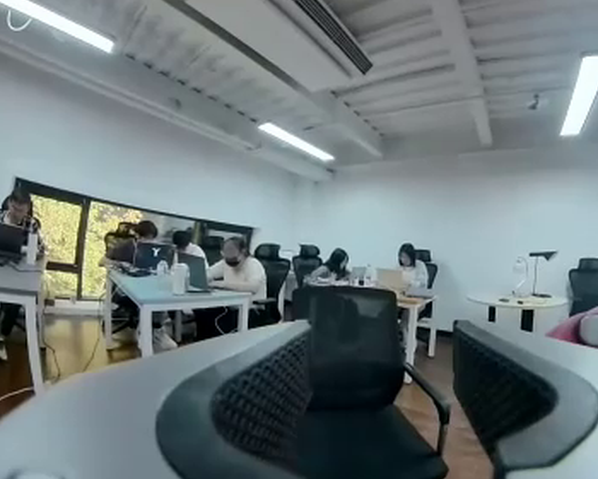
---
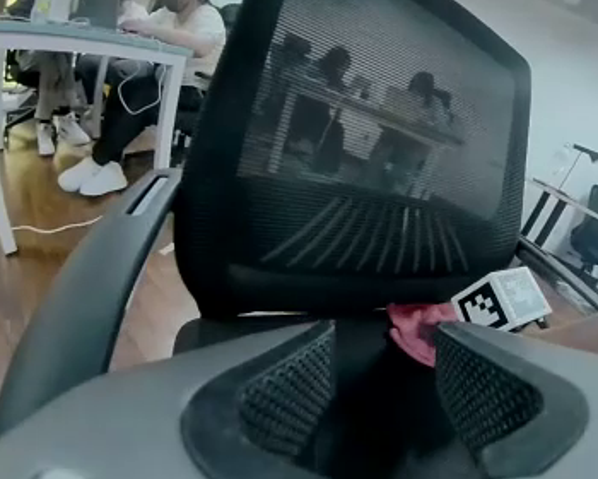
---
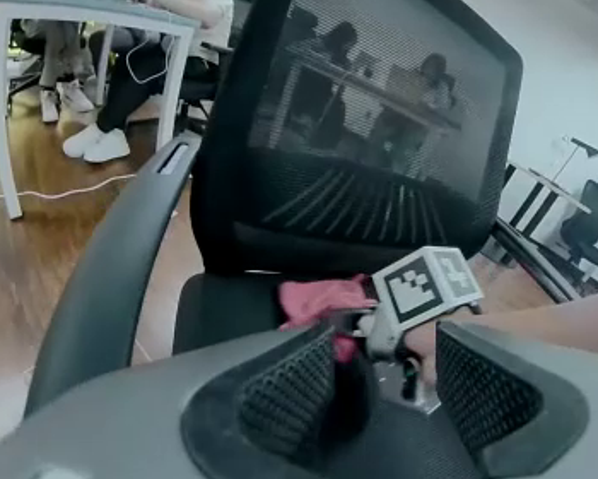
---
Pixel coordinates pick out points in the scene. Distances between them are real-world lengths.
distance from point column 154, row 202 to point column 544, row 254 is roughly 10.0 ft
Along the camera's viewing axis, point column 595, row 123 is 4.0 ft out.
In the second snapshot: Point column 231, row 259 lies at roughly 0.9 ft from the camera.
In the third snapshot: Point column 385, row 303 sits 0.8 ft from the camera.
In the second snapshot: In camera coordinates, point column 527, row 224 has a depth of 5.3 ft.
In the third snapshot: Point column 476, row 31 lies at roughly 0.9 ft from the camera.
